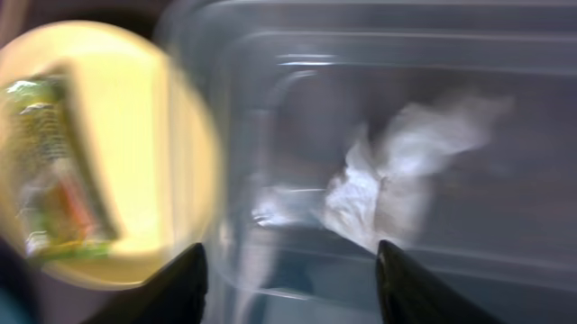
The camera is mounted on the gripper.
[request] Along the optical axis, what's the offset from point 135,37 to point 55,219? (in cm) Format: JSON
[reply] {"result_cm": 3.4}
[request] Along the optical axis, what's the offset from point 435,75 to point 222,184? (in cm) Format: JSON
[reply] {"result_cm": 2.9}
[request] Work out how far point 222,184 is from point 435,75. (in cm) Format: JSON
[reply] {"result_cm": 15.9}
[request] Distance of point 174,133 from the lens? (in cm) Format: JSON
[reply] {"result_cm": 21.4}
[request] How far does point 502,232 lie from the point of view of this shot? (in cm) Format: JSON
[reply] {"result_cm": 19.3}
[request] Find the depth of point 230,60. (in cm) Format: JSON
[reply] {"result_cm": 19.8}
